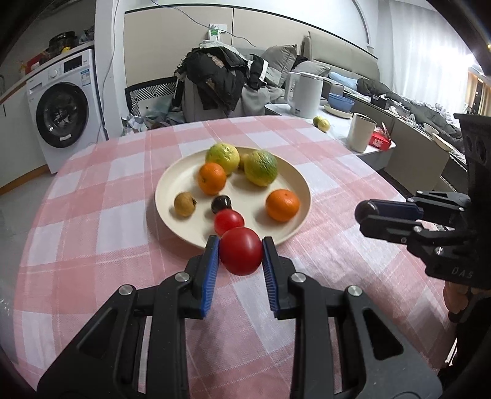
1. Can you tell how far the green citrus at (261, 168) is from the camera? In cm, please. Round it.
Approximately 25 cm.
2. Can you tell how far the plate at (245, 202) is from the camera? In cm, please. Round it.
Approximately 25 cm.
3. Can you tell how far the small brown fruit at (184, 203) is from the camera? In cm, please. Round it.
Approximately 21 cm.
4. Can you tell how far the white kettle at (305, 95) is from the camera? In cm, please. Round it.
Approximately 77 cm.
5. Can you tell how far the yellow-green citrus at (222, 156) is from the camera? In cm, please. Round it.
Approximately 26 cm.
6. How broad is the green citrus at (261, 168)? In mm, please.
Approximately 48 mm.
